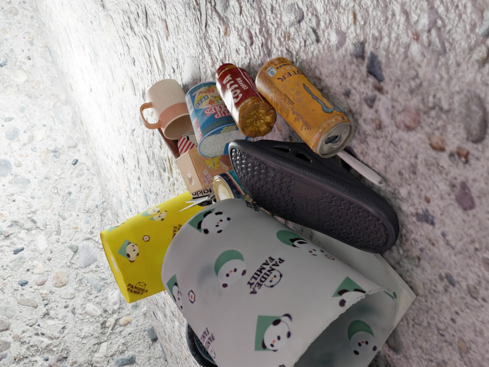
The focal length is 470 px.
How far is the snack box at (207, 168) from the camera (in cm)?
91.0
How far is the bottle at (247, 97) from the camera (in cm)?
71.0
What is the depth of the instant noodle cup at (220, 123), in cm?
82.8
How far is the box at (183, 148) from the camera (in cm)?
100.6
